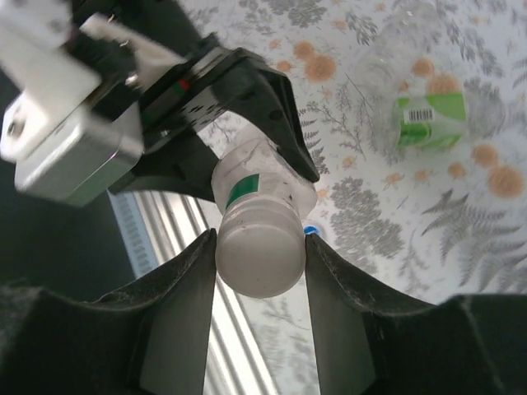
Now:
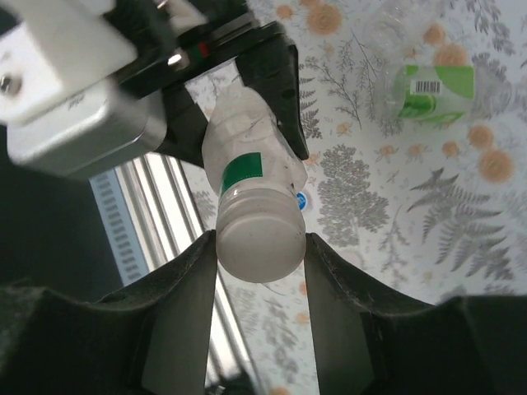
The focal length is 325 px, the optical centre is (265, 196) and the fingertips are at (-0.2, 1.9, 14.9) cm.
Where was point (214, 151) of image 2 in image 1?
[221, 181]
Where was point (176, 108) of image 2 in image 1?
[187, 149]
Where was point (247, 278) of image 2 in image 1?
[251, 292]
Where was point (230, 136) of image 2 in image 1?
[233, 164]
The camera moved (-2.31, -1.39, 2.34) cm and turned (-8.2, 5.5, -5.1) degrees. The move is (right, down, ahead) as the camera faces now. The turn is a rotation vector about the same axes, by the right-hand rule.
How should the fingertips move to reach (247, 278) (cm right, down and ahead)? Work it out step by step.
Match in image 1: (251, 292)
Lens distortion: small
Corrected for the turn = (251, 292) rotated by (8.2, -5.5, 5.1) degrees = (214, 241)
Parallax in y = 241 - 278 = -37 px
Pixels from centre = 241 - 196 = 45 px
Depth = (focal length × move down - pixels from centre × move ahead) / parallax = (325 × (-1.39) - 45 × 2.34) / (-37) = (-451.75 - 105.3) / (-37) = -557.05 / (-37) = 15.1 cm
Right of the camera = (x - centre x) × depth / focal length = (247 - 265) × 15.1 / 325 = -0.8 cm
Down from the camera = (y - centre y) × depth / focal length = (278 - 196) × 15.1 / 325 = 3.8 cm
From the fingertips = (right, down, depth) - fingertips = (-0.8, 3.8, 15.1) - (-0.2, 1.9, 14.9) = (-0.6, 1.9, 0.2) cm
Between the fingers? maybe
